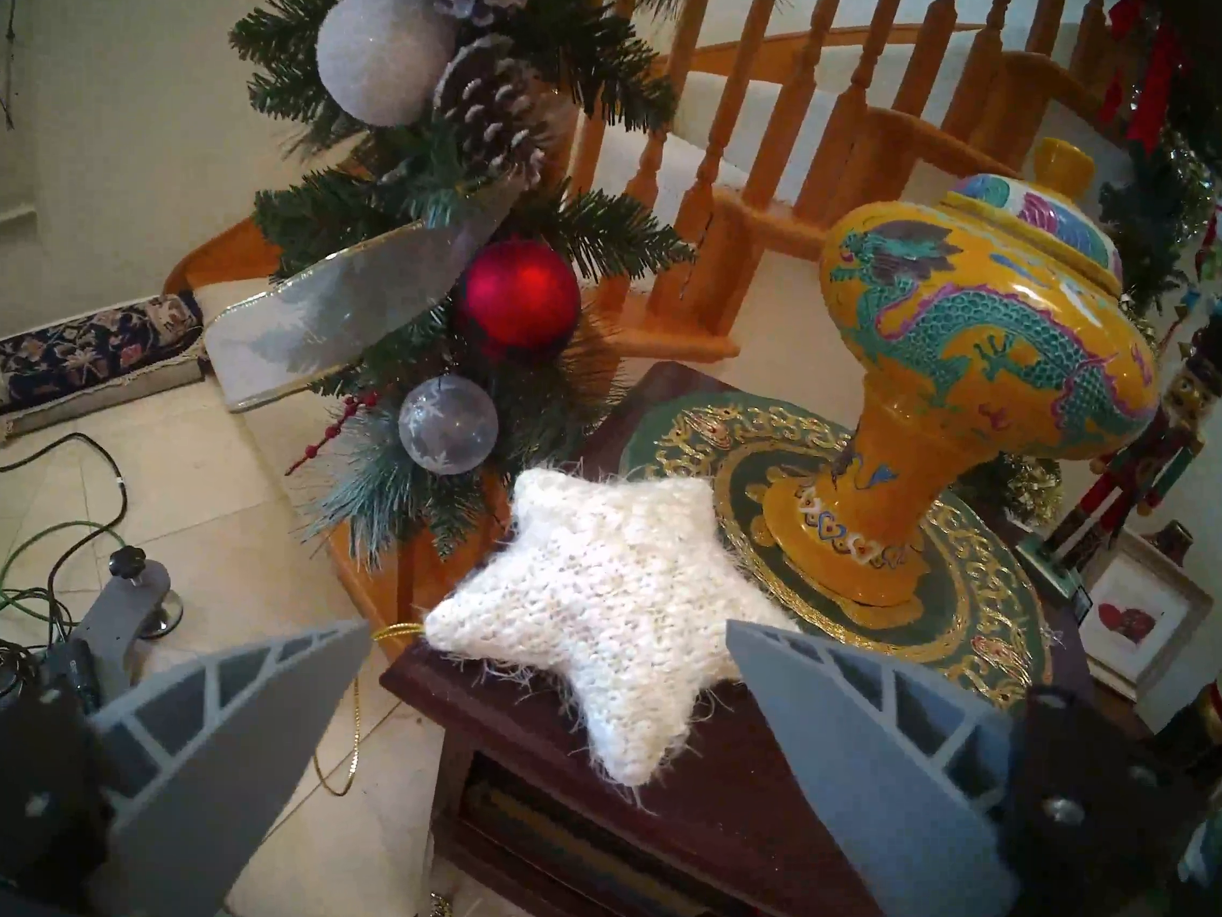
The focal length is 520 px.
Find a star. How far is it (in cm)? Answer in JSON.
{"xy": [614, 590], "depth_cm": 15.7}
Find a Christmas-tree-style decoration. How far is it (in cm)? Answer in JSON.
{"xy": [442, 63], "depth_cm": 21.7}
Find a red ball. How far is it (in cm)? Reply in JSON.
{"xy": [518, 304], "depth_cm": 30.2}
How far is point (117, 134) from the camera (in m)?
1.035
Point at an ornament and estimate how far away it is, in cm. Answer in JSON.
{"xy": [447, 423], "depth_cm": 39.4}
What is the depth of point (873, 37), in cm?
57.7
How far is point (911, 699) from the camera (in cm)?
7.3
